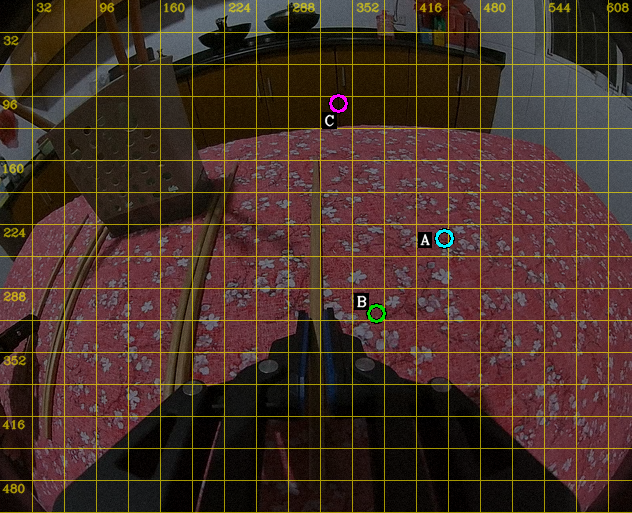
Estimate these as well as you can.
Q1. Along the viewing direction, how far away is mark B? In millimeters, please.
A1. 130

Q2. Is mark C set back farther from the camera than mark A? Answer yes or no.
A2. yes

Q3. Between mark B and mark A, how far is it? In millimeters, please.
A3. 82

